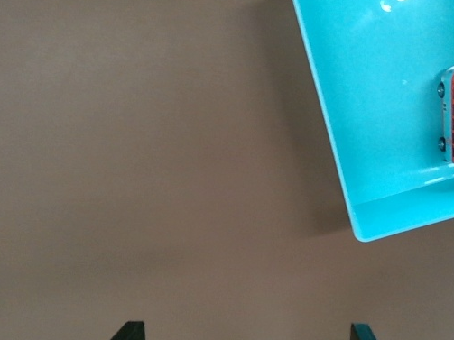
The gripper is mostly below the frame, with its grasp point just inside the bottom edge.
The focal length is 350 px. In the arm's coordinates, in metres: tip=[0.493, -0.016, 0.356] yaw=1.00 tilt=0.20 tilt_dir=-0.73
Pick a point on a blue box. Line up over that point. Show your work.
Blue box: at (383, 44)
Spot straight below the gripper: (271, 168)
Gap right in the picture ≈ 0.148 m
Gap up in the picture ≈ 0.163 m
Picture right, in the arm's axes = (cos(yaw), sin(yaw)) = (cos(1.00), sin(1.00)) = (0.540, 0.841)
Picture up, in the arm's axes = (-sin(yaw), cos(yaw)) = (-0.841, 0.540)
Move = gap right · picture right + gap up · picture up = 0.148 · (0.540, 0.841) + 0.163 · (-0.841, 0.540) = (-0.057, 0.212) m
New position = tip + move = (0.493, -0.016) + (-0.057, 0.212) = (0.436, 0.196) m
Length of the move = √((-0.057)² + 0.212²) = 0.220 m
Lined up to begin with (within 0.02 m)? 0.220 ≥ 0.02, so no
